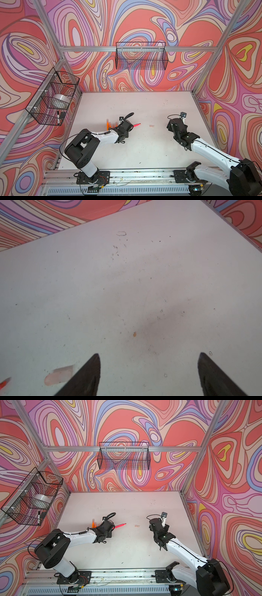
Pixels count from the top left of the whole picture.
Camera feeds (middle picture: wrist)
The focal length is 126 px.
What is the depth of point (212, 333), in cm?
21.2
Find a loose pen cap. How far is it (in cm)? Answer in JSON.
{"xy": [59, 375], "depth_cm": 20.0}
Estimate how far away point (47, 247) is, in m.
0.376
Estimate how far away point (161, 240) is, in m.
0.335
